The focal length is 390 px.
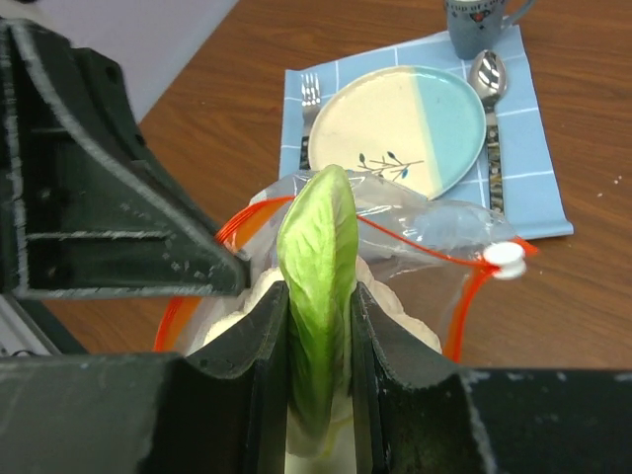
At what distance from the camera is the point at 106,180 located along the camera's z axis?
14.4cm

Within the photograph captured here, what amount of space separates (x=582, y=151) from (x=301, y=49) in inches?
16.14

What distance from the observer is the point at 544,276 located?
355 millimetres

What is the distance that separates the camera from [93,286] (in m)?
0.150

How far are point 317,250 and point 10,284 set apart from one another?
0.377ft

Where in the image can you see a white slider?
(504, 259)

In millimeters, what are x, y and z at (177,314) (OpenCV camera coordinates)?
(-60, 29, 159)

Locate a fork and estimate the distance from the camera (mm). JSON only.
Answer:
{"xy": [308, 94], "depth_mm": 532}

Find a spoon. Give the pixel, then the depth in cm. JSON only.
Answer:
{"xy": [489, 74], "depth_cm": 43.5}

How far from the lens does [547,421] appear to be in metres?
0.030

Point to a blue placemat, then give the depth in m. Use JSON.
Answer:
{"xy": [533, 197], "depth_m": 0.384}

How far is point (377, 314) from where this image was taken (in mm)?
107

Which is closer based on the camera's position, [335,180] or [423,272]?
[335,180]

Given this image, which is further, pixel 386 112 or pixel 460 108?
pixel 386 112

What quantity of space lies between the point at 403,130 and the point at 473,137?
3.14 inches

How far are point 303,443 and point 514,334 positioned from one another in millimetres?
284

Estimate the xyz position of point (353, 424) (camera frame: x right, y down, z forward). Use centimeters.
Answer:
(0.9, 5.8, 12.5)

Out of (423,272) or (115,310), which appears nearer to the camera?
(423,272)

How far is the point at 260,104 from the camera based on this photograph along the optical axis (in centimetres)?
56.9

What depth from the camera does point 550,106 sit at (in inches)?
16.57

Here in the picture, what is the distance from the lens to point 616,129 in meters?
0.388
